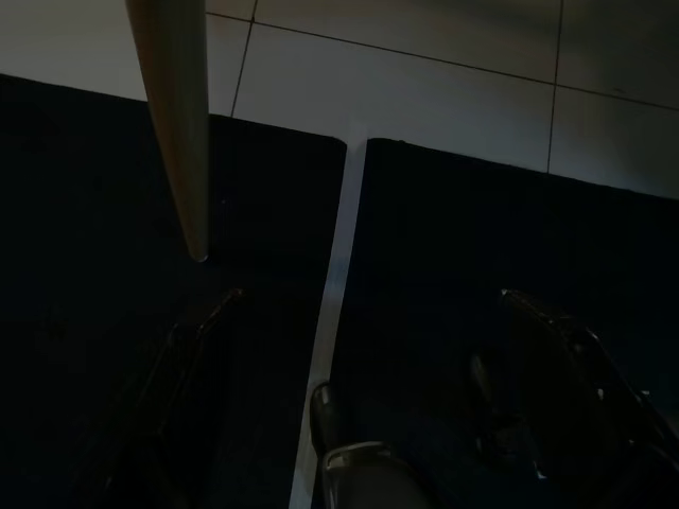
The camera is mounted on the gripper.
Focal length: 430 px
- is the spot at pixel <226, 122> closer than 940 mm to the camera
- yes
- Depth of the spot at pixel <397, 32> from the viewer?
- 794 mm
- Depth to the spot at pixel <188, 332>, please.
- 81 mm
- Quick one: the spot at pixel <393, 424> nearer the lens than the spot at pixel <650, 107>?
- yes
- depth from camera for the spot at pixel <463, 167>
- 749 mm
